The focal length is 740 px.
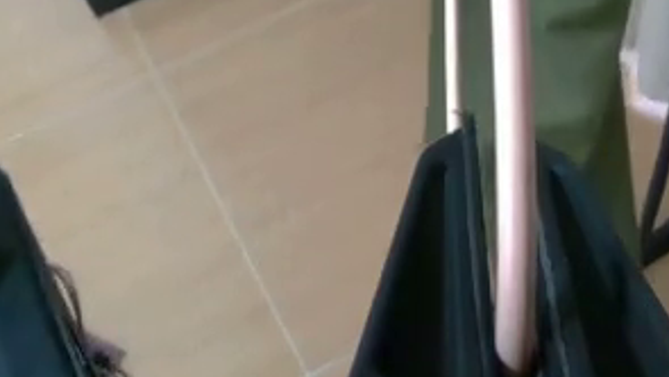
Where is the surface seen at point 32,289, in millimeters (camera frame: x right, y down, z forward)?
(-189, 64, 499)

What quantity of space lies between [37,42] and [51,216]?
52.2cm

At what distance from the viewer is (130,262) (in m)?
1.411

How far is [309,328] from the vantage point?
124.2 centimetres

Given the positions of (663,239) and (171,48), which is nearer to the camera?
(663,239)

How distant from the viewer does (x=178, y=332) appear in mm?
1302

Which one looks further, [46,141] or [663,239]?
[46,141]

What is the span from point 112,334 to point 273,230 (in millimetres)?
324

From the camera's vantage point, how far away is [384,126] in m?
1.432

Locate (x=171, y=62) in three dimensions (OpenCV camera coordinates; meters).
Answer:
(-0.351, -0.277, 1.682)

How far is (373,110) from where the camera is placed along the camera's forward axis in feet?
4.792

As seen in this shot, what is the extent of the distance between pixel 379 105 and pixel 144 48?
1.959 ft

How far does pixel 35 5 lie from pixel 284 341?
1164mm

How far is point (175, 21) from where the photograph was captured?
1.751m

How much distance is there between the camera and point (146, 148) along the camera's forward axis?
1.555 meters

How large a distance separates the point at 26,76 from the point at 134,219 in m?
0.543

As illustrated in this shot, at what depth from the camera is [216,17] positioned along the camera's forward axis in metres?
1.727

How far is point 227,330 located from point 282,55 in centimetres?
61.9

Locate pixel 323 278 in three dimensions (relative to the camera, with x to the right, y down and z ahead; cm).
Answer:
(-1.6, 15.4, 128.8)

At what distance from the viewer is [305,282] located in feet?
4.237
